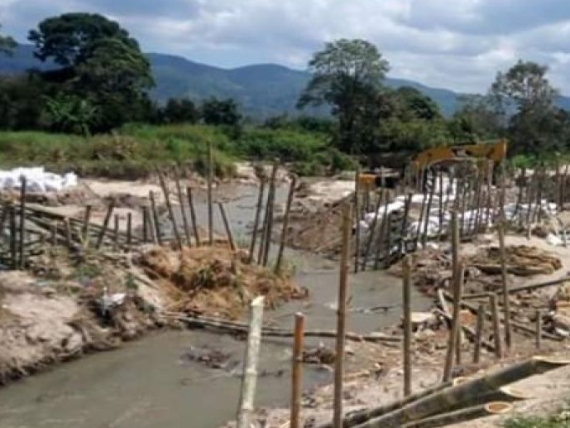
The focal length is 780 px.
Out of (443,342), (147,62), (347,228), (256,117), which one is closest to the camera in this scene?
(347,228)

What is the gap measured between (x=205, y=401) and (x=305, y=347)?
183cm

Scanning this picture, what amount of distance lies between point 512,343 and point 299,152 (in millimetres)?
30893

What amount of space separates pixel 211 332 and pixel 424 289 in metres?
4.22

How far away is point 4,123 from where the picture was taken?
1513 inches

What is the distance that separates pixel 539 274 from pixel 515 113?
24.2 metres

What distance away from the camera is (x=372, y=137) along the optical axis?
39685 mm

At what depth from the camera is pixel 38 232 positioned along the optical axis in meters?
12.5

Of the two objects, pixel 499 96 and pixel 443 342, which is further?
pixel 499 96

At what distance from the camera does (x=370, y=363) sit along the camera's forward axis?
361 inches

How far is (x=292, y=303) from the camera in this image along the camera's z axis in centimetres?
1283

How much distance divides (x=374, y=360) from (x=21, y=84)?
34.9 meters

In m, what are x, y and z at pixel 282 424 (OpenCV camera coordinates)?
(-0.01, 1.79, 6.81)

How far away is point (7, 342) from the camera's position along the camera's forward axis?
9418 mm

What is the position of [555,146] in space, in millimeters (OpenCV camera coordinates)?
(12555, -3129, 35096)

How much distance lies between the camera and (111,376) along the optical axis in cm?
953

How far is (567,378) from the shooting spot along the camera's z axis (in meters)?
6.17

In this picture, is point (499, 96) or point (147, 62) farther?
point (147, 62)

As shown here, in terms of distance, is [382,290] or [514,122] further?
[514,122]

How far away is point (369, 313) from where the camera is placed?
1206cm

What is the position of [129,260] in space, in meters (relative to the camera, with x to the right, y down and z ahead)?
(-2.33, 0.69, 12.15)

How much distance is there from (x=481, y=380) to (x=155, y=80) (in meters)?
41.3

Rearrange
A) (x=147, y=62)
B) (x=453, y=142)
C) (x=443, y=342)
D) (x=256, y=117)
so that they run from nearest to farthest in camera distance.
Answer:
1. (x=443, y=342)
2. (x=453, y=142)
3. (x=147, y=62)
4. (x=256, y=117)
